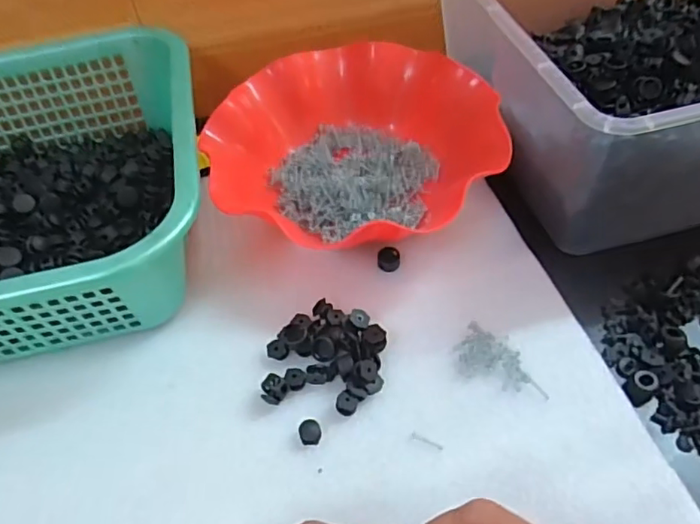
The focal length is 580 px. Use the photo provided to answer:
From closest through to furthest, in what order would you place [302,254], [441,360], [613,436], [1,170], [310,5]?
[613,436]
[441,360]
[302,254]
[1,170]
[310,5]

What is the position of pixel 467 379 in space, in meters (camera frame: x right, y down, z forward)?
(0.073, 0.073, 0.362)

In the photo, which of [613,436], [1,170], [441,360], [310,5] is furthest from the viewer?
[310,5]

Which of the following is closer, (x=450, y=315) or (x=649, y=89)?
(x=450, y=315)

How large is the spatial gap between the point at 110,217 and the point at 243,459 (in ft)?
0.757

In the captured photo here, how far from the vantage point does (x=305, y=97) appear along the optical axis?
0.516 metres

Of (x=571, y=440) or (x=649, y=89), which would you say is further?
(x=649, y=89)

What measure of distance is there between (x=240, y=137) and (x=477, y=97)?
0.193 meters

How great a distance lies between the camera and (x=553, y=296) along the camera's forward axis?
39.8 cm

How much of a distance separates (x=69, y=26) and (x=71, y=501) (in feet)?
1.327

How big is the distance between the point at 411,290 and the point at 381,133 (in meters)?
0.167

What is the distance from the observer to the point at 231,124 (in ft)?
1.550

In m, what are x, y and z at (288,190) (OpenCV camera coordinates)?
(-0.051, -0.060, 0.476)

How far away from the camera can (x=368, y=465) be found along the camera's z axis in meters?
0.335

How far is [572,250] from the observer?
0.428m

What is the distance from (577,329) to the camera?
1.241ft

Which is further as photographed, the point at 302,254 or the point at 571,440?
the point at 302,254

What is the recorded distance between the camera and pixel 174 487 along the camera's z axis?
33.2 centimetres

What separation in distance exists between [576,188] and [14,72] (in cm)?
47.7

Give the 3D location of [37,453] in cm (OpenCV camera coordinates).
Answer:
(-19.2, 11.8, 34.7)

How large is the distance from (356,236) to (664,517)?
0.757 ft

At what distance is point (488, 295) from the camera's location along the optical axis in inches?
15.85

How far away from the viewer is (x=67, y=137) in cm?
54.4
